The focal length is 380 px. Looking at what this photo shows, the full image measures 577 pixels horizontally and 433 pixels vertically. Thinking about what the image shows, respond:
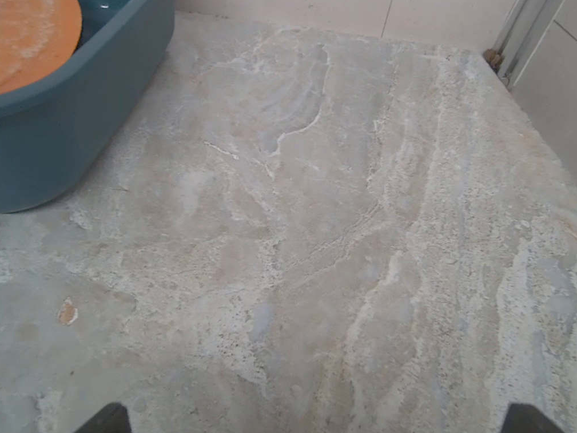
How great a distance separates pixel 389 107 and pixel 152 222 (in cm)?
21.4

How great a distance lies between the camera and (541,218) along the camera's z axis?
0.867ft

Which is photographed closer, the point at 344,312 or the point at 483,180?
the point at 344,312

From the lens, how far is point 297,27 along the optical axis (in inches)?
15.57

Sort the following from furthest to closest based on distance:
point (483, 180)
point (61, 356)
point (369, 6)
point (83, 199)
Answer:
point (369, 6), point (483, 180), point (83, 199), point (61, 356)

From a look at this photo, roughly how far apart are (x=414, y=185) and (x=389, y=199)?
0.088 feet

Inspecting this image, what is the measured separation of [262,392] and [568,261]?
213mm

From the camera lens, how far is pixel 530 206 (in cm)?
27.1

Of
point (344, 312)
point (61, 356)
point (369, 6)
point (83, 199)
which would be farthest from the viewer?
point (369, 6)

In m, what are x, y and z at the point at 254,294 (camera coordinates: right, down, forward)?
(-0.016, 0.036, 0.198)

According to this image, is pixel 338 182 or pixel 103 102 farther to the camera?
pixel 338 182

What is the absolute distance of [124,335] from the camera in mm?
179

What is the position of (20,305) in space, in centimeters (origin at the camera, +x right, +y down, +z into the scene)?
(-11.8, 3.6, 18.2)

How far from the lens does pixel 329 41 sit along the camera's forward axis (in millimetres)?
384

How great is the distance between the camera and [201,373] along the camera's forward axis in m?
0.17

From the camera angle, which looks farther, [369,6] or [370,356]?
[369,6]

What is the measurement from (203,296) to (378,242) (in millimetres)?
103

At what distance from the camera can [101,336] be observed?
17.8 centimetres

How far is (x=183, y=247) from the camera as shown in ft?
0.69

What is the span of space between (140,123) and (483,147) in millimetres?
267

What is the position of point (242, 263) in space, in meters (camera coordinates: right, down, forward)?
(-0.024, 0.023, 0.209)

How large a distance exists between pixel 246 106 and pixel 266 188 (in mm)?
84

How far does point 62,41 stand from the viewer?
262 millimetres
